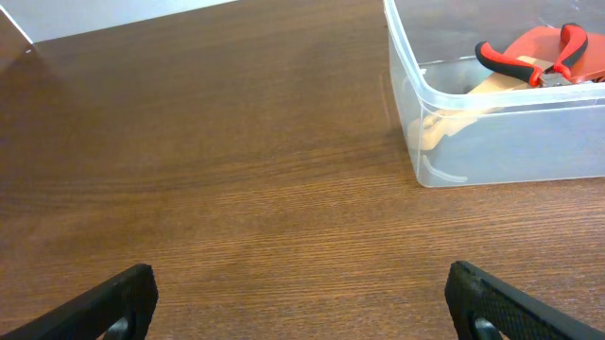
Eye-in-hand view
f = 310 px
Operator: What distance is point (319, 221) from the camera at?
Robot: About 23.9 cm.
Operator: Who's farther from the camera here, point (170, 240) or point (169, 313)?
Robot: Point (170, 240).
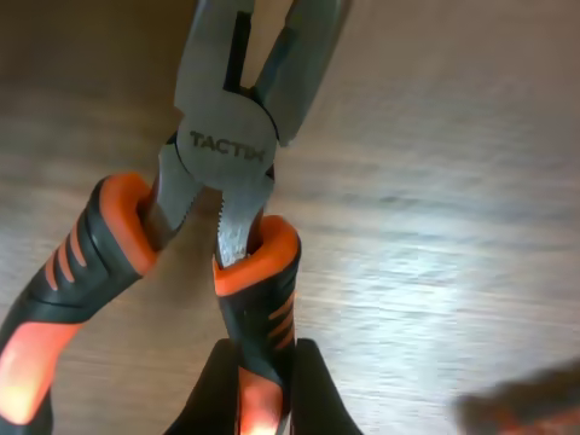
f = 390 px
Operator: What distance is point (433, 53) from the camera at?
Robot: About 10.0 cm.
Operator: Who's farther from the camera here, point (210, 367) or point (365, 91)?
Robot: Point (365, 91).
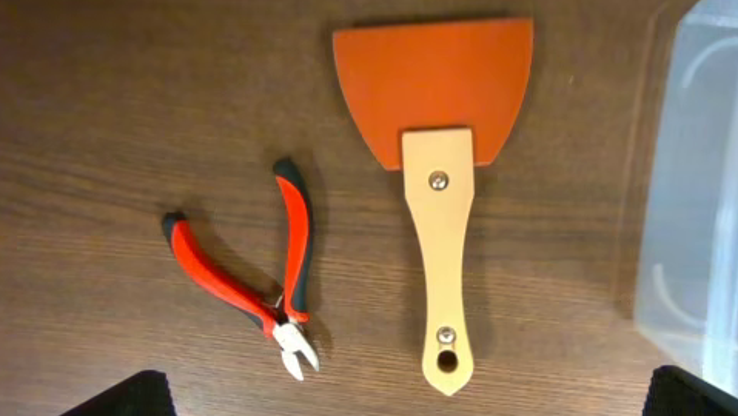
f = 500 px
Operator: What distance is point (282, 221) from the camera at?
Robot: About 26.9 cm.
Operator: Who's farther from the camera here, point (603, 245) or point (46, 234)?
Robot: Point (46, 234).
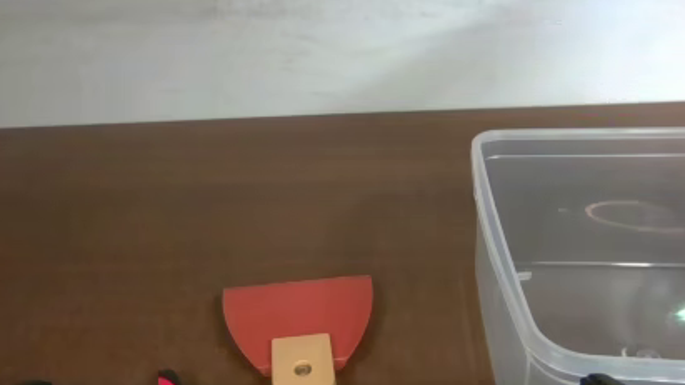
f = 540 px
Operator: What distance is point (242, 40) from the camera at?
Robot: About 58.9 cm.
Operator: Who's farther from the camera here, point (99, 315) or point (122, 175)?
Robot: Point (122, 175).
